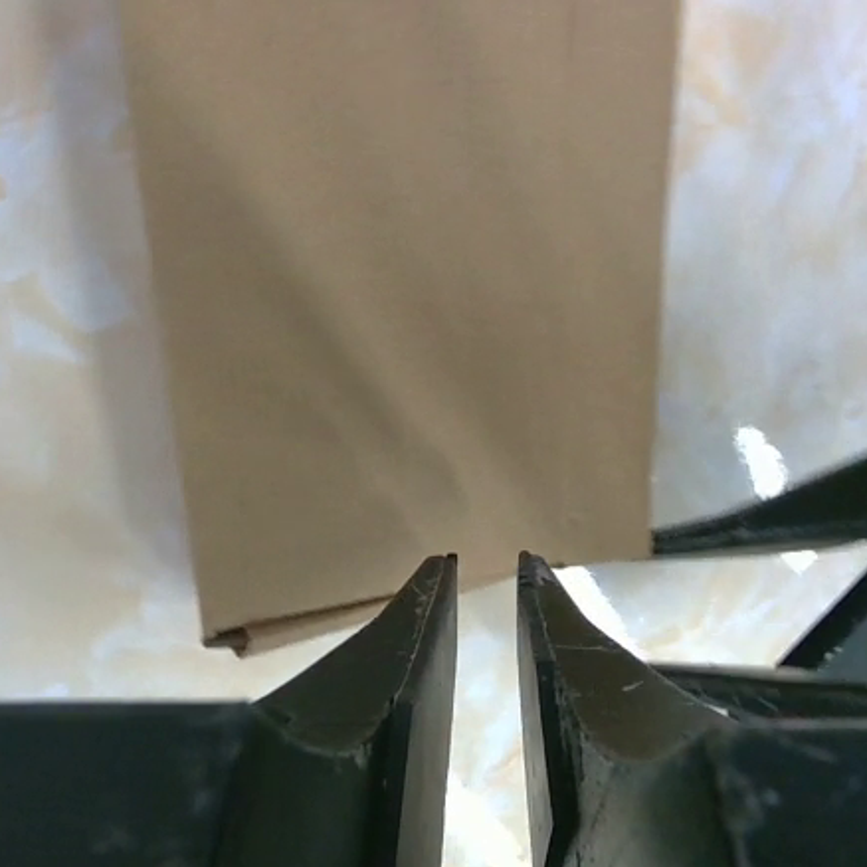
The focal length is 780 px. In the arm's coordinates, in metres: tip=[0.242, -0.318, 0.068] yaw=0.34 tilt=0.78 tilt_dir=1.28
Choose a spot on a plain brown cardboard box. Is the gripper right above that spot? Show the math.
Plain brown cardboard box: pixel (404, 196)
Spot straight below the gripper: (423, 535)
Offset right in the image ≈ -0.003 m
Offset up in the image ≈ 0.071 m
Image right, in the arm's axes = (cos(yaw), sin(yaw)) = (cos(0.34), sin(0.34)) = (0.943, 0.333)
Image up, in the arm's axes = (-sin(yaw), cos(yaw)) = (-0.333, 0.943)
Move = offset right × image right + offset up × image up = -0.003 × (0.943, 0.333) + 0.071 × (-0.333, 0.943) = (-0.026, 0.066) m
Goal = tip + move = (0.242, -0.318) + (-0.026, 0.066) = (0.216, -0.252) m
Length of the move = √((-0.026)² + 0.066²) = 0.071 m
Lined up (within 0.02 m)? 0.071 ≥ 0.02, so no
